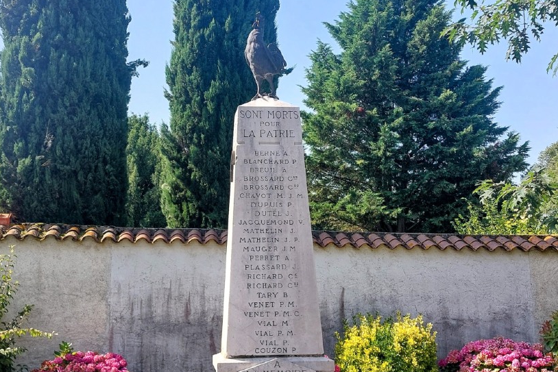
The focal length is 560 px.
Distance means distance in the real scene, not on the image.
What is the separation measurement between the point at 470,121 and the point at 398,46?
10.2 ft

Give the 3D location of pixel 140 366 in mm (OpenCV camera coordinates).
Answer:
(-1883, 2466, 7685)

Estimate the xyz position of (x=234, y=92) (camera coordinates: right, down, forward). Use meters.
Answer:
(-1.09, -2.31, 13.79)

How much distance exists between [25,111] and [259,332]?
9.05 metres

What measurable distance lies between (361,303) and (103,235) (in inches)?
150

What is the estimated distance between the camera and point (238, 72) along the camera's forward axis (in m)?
14.1

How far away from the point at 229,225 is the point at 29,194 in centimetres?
764

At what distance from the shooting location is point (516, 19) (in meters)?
9.41

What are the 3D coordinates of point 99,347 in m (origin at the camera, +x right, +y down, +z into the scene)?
(-2.44, 2.20, 7.64)

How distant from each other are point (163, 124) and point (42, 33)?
3.47 meters

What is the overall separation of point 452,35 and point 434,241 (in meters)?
3.81

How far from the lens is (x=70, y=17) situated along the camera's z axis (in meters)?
12.4

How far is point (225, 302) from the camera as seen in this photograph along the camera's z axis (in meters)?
5.22

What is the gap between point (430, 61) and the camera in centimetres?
1594

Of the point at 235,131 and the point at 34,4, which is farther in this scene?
the point at 34,4

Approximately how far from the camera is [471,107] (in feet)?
50.8

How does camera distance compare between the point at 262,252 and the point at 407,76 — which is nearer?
the point at 262,252

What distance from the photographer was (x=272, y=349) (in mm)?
5104

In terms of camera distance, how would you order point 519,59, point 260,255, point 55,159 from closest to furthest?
point 260,255
point 519,59
point 55,159

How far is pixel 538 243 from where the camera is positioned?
27.3 feet

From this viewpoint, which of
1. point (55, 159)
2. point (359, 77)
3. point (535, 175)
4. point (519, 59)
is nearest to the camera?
point (535, 175)

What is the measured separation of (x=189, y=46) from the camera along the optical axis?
1418 centimetres
